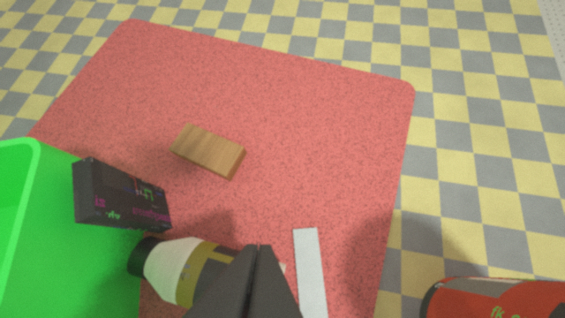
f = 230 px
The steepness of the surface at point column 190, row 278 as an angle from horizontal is 2°.
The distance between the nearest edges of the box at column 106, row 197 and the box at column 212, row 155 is 0.035 metres.
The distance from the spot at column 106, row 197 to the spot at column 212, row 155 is 0.090 metres.
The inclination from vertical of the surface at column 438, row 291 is 5°.
